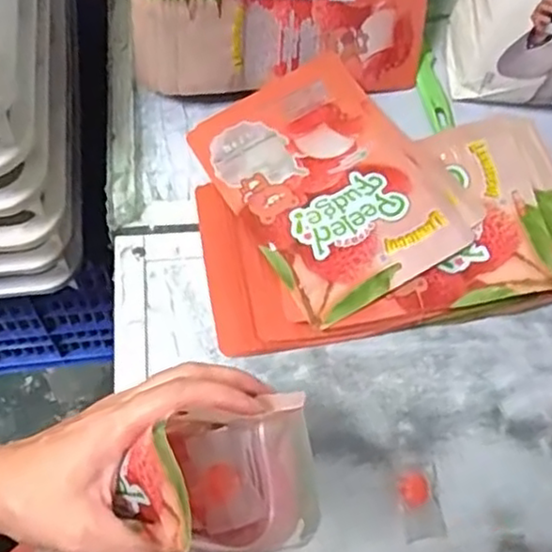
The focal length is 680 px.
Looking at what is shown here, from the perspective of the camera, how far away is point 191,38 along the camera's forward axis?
596 millimetres

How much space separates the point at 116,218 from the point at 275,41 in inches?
8.74

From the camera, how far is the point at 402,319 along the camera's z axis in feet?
1.838

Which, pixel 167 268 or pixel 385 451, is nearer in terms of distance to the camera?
pixel 385 451

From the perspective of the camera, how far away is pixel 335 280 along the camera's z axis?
0.547m

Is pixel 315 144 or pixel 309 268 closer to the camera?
pixel 309 268

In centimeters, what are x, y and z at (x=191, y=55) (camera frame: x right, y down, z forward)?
(-7.6, -19.8, 60.5)

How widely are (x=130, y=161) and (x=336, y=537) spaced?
367mm

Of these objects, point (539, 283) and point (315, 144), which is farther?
point (315, 144)

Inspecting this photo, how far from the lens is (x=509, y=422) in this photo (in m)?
0.554

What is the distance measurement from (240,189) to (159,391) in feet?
0.877

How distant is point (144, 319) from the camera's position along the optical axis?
565 mm

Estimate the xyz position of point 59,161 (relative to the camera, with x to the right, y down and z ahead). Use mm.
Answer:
(-217, -116, 671)

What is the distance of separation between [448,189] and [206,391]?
31.8 centimetres

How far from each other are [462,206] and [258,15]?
25.1 centimetres

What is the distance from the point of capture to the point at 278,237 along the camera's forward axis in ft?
1.860

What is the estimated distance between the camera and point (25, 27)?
57.8cm

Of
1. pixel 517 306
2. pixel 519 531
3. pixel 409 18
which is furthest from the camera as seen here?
pixel 409 18

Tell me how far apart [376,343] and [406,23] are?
30.6 centimetres

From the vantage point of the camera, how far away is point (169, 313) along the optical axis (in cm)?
57.1

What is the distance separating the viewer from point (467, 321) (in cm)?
58.3

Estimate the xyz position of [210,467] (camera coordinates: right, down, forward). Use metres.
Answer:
(-0.037, 0.109, 0.390)

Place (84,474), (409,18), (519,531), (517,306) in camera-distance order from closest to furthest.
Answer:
1. (84,474)
2. (519,531)
3. (517,306)
4. (409,18)
